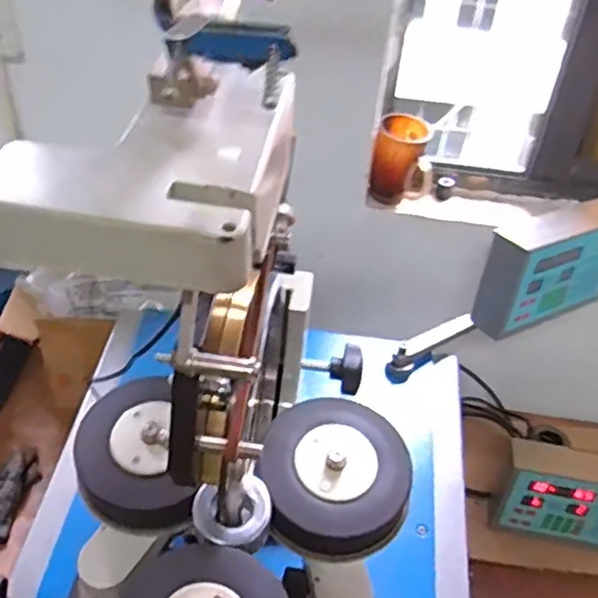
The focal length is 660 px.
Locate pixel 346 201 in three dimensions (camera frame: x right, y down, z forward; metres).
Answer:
(0.075, -0.152, 1.027)

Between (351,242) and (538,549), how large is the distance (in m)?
0.550

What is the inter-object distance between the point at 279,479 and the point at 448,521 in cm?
32.3

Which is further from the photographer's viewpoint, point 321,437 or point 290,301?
point 290,301

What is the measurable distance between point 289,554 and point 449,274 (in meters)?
0.543

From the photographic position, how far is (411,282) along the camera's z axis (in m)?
1.078

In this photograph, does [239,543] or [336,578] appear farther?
[336,578]

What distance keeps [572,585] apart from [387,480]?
577mm

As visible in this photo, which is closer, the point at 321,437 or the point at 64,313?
the point at 321,437

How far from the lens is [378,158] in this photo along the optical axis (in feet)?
3.164

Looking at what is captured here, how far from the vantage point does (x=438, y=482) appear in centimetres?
82.1

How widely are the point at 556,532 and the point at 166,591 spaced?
718mm

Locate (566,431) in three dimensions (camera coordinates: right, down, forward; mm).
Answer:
(457, 225, 1135)

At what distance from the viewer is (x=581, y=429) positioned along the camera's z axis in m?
1.151

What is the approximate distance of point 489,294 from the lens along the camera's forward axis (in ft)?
2.913

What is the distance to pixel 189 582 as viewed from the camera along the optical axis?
0.490 meters

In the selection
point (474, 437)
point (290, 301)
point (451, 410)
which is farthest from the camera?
point (474, 437)

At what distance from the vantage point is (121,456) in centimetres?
56.2

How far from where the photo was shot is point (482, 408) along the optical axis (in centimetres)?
119.4

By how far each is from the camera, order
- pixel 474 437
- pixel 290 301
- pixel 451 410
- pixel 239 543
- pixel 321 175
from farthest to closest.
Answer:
pixel 474 437 → pixel 321 175 → pixel 451 410 → pixel 290 301 → pixel 239 543

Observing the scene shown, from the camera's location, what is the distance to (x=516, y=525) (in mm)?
1007

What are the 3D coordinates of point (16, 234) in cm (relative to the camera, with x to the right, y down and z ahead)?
(-11.6, -2.7, 26.8)

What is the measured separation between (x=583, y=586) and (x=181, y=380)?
790mm
